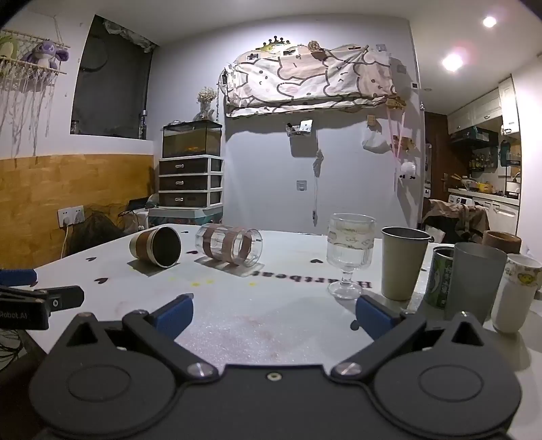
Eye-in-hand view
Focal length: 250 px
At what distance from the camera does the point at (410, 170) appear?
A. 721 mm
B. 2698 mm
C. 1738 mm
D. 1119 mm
D.
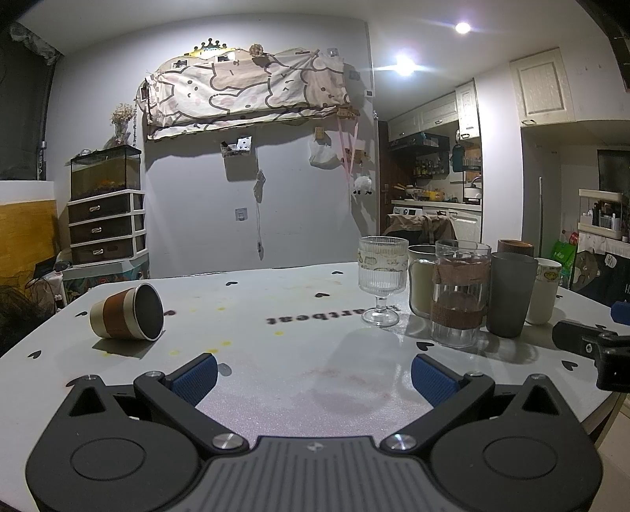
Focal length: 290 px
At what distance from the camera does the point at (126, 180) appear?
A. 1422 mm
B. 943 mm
B.
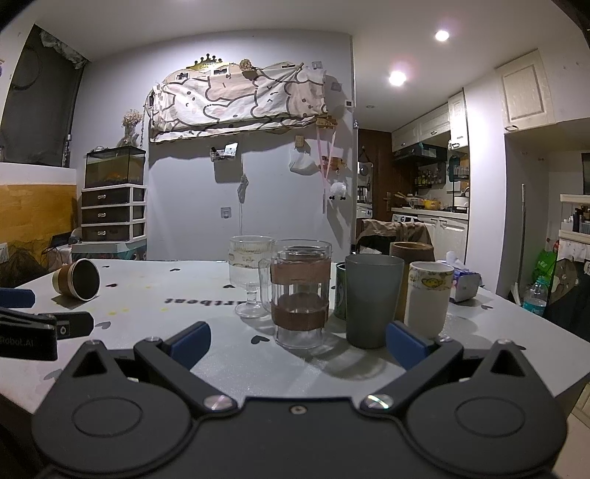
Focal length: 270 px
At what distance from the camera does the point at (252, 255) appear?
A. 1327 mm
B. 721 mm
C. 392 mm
C.
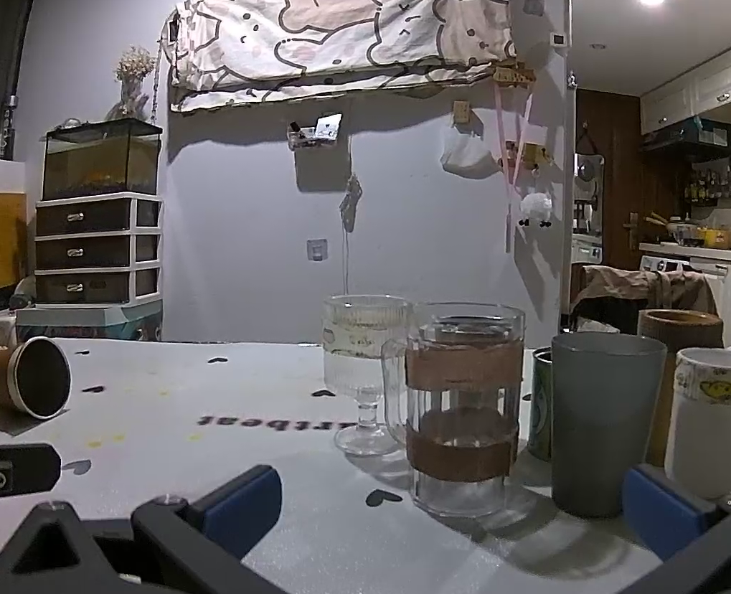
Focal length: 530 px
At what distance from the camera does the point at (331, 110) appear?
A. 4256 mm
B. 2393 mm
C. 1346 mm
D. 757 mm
C.
